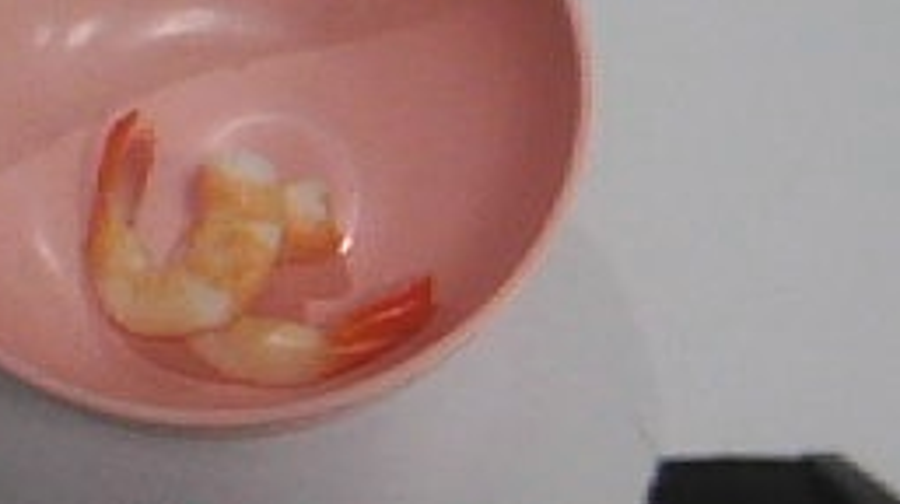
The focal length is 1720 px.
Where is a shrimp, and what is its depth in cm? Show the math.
Pixel: (260, 348)
Edges: (210, 363), (429, 316)
Apparent size = √((429 - 210)² + (363 - 316)²) = 224 px
Actual size ≈ 4.2 cm
Depth = focal length · actual size / apparent size = 1720 · 4.2 / 224 = 32.2 cm
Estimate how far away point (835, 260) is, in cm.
35.1
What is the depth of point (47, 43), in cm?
35.0
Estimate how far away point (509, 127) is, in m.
0.32
